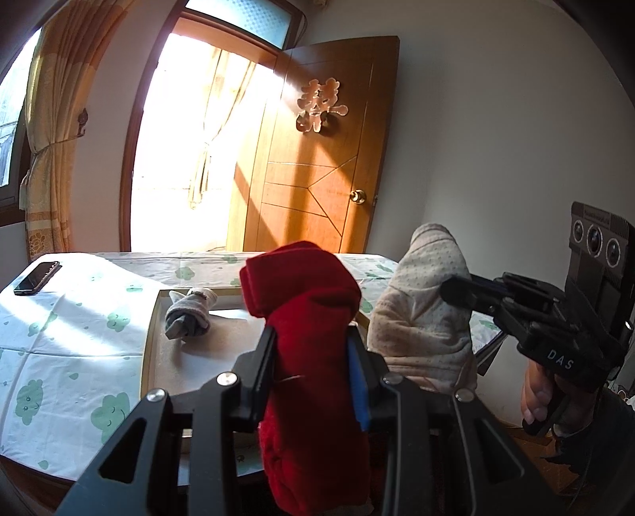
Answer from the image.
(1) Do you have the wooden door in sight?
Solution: Yes.
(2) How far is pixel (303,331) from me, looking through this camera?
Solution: Approx. 9.7 cm.
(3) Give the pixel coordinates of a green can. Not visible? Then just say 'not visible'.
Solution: not visible
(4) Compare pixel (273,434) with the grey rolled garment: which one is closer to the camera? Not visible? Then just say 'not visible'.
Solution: Pixel (273,434).
